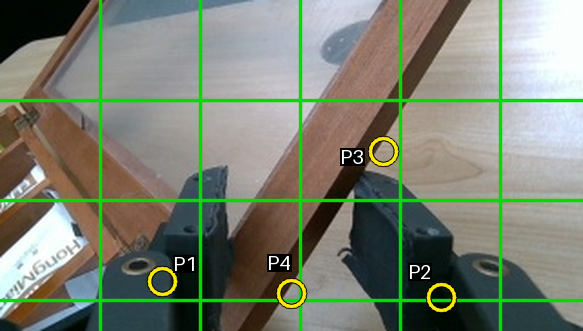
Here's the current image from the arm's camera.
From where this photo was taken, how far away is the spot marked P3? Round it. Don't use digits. nineteen centimetres
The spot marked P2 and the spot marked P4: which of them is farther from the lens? the spot marked P4
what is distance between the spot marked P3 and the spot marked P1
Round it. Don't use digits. fourteen centimetres
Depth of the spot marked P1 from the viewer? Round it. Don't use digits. six centimetres
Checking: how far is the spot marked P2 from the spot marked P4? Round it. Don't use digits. nine centimetres
